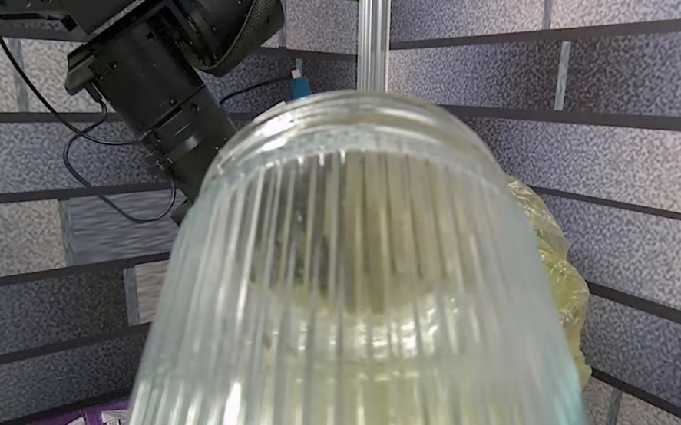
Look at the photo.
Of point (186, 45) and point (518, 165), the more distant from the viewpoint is point (518, 165).
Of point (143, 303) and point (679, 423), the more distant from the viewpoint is point (143, 303).
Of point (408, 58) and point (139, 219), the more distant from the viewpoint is point (408, 58).
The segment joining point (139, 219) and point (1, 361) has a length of 22.5 cm.
